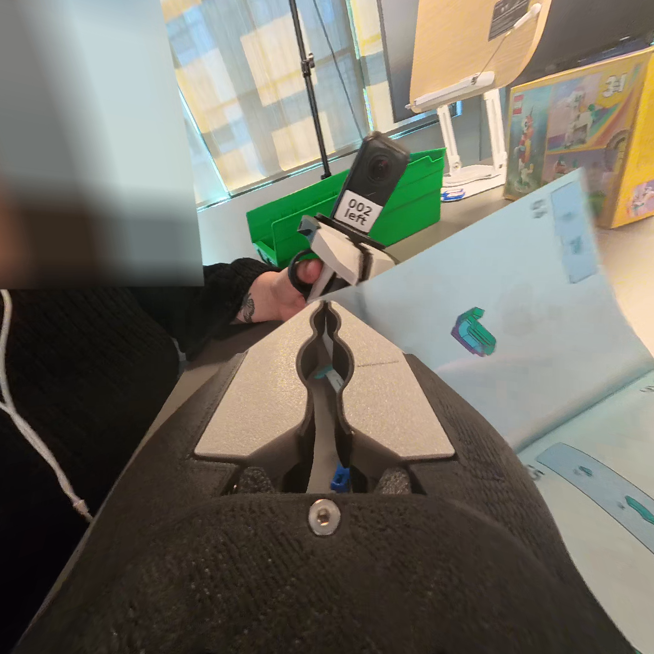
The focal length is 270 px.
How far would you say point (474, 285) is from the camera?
14.0cm

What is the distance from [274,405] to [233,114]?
3.10 m

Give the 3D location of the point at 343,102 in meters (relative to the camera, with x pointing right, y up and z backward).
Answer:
(0.138, 1.922, -2.344)

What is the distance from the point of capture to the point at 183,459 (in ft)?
0.21

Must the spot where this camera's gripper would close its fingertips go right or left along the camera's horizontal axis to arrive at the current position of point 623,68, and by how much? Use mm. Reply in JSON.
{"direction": "right", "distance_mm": 254}

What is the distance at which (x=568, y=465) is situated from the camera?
137mm

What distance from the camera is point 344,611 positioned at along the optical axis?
0.04 meters

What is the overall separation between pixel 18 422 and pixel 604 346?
36.4 cm

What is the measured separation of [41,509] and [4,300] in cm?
15.3

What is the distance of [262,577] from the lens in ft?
0.14

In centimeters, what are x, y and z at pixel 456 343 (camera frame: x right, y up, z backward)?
(6.8, -0.9, -14.4)

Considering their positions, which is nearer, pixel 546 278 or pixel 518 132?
pixel 546 278

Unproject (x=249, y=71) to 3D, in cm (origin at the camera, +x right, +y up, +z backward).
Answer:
(-63.4, 209.0, -224.6)

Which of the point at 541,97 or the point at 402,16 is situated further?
the point at 402,16

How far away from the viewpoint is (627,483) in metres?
0.12

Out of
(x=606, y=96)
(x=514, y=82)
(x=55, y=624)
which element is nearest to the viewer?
(x=55, y=624)

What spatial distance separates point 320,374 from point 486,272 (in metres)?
0.15

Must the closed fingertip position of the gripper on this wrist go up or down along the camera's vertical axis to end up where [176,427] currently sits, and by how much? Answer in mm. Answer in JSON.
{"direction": "down", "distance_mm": 40}

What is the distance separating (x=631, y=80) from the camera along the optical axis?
0.761 ft

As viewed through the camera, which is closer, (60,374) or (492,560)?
(492,560)

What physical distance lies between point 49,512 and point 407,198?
19.49 inches

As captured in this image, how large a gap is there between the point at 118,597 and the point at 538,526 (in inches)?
2.85

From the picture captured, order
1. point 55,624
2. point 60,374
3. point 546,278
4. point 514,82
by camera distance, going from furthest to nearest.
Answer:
point 514,82 → point 60,374 → point 546,278 → point 55,624

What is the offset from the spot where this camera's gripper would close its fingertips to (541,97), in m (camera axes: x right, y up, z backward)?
(0.255, 0.258, -0.172)

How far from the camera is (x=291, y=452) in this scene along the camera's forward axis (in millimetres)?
71

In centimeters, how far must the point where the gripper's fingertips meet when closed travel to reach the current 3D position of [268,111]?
295.1

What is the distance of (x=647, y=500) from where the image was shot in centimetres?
11.9
